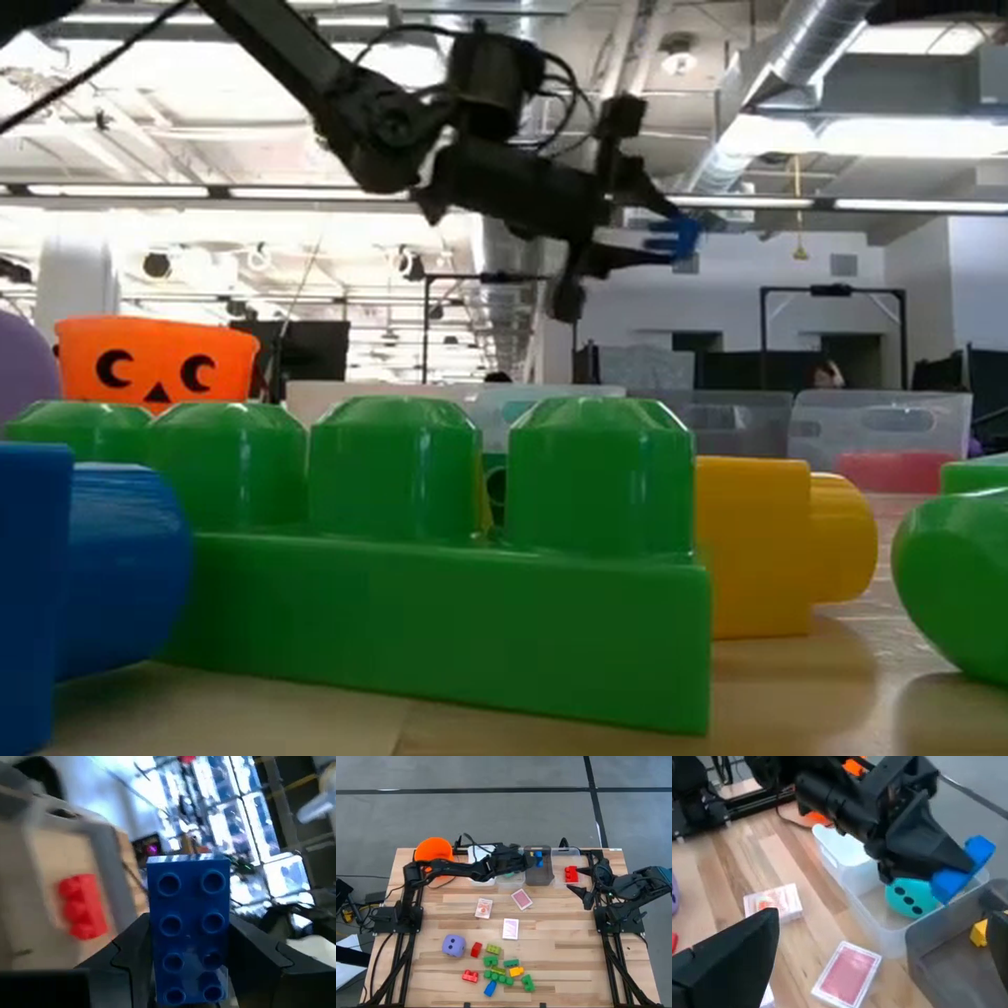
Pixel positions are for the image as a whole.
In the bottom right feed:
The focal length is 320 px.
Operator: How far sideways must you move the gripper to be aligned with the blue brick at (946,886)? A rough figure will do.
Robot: Right 8 cm
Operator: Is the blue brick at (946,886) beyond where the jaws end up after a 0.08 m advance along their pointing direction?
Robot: Yes
